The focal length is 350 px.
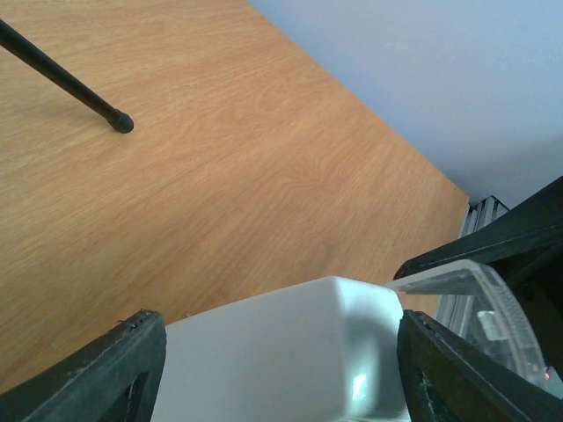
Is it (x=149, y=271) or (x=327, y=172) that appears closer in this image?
(x=149, y=271)

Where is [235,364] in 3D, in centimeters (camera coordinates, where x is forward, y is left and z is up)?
(10.7, 1.4, -4.9)

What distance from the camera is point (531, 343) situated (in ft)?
0.29

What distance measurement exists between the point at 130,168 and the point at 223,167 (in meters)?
0.10

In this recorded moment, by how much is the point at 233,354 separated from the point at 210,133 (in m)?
0.32

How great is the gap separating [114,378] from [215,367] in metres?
0.05

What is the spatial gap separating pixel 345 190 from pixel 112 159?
27.6cm

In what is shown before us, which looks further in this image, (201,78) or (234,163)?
(201,78)

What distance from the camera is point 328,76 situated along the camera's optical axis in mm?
603

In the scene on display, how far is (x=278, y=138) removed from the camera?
44.8 cm

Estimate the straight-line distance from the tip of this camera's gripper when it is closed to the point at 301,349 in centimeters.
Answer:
0.9

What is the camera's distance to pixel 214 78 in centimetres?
45.7

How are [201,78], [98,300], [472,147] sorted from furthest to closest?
[472,147] > [201,78] > [98,300]

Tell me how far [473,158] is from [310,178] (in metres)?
0.34

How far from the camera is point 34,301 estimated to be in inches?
9.23

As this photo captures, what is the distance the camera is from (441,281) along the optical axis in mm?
125

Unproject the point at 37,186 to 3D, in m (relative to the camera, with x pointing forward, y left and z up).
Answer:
(0.277, 0.196, 0.018)

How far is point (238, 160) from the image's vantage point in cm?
39.4

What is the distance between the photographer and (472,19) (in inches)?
19.41

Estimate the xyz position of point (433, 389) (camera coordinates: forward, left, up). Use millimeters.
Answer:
(78, -35, -42)

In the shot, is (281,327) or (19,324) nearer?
(281,327)

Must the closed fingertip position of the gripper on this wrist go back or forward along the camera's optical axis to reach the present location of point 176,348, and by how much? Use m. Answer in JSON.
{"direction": "forward", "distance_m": 0.031}

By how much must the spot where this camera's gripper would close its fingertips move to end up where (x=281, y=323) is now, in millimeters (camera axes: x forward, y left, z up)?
(10, 0, -1)

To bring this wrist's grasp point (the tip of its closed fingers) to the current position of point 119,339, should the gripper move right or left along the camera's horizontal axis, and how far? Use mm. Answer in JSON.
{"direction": "left", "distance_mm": 35}

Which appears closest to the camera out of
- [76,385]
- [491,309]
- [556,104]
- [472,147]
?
[76,385]

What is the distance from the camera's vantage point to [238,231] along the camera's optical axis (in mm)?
341
